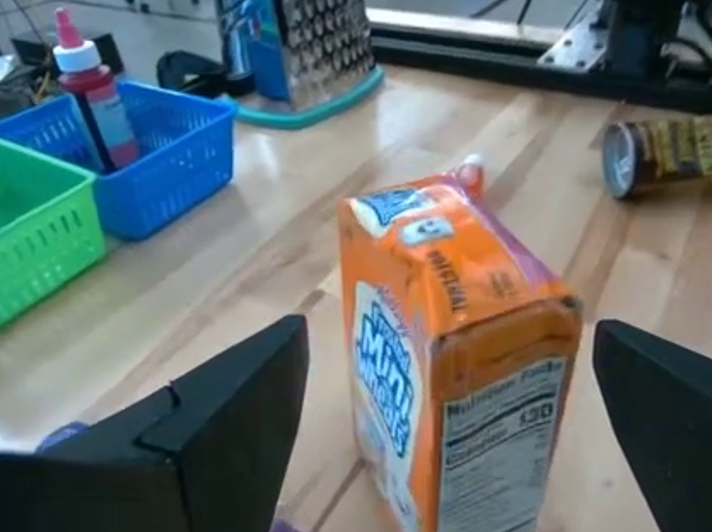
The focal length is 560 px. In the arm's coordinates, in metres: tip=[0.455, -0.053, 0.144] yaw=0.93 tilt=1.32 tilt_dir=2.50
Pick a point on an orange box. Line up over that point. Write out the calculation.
Orange box: pixel (460, 307)
Where the gripper would land: (445, 429)
Offset right in the image ≈ 0.003 m
Offset up in the image ≈ 0.013 m
Image right, in the arm's axes = (cos(yaw), sin(yaw)) = (cos(0.93), sin(0.93)) = (0.598, 0.802)
Image up, in the arm's axes = (-sin(yaw), cos(yaw)) = (-0.802, 0.598)
Move = offset right × image right + offset up × image up = 0.003 × (0.598, 0.802) + 0.013 × (-0.802, 0.598) = (-0.009, 0.010) m
New position = tip + move = (0.455, -0.053) + (-0.009, 0.010) = (0.446, -0.043) m
Length of the move = √((-0.009)² + 0.010²) = 0.013 m
Lined up already (within 0.02 m)? 0.013 < 0.02, so yes
